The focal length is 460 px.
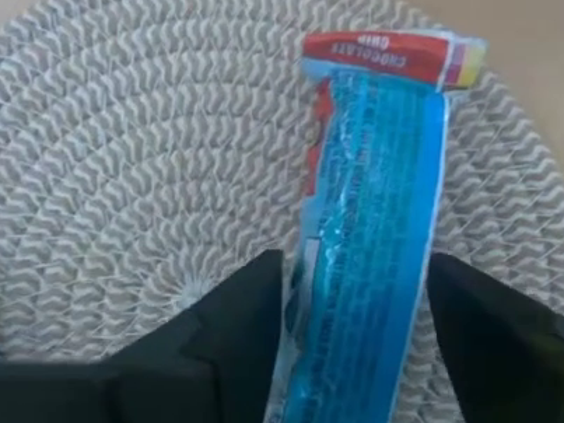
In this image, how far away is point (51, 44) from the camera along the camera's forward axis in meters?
0.14

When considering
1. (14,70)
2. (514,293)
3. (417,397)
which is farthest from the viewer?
(14,70)

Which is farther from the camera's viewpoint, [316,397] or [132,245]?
[132,245]

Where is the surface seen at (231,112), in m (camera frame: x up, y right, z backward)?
(0.027, -0.014, -0.127)

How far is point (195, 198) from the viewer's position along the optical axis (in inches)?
4.91

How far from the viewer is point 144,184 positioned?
0.13m

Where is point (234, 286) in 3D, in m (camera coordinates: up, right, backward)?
(-0.014, -0.009, -0.086)

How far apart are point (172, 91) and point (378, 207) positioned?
2.80 inches

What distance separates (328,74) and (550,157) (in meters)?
0.07

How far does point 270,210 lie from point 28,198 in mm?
67

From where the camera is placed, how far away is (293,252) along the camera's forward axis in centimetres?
12.0

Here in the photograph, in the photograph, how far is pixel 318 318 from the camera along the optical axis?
9.1cm

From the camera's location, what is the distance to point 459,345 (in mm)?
85

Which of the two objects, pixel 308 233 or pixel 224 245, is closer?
pixel 308 233

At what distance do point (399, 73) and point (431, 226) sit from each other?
0.119 ft

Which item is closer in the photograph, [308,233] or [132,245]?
[308,233]

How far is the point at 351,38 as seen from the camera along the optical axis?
0.341 feet

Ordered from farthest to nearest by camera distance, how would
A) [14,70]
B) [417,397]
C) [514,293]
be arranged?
[14,70] > [417,397] > [514,293]

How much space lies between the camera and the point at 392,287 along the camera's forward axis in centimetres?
9.0

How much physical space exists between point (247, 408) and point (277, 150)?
0.07 m

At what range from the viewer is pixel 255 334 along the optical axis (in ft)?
0.27

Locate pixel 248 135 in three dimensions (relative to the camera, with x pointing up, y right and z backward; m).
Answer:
(0.021, -0.009, -0.126)

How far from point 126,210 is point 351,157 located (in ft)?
0.21
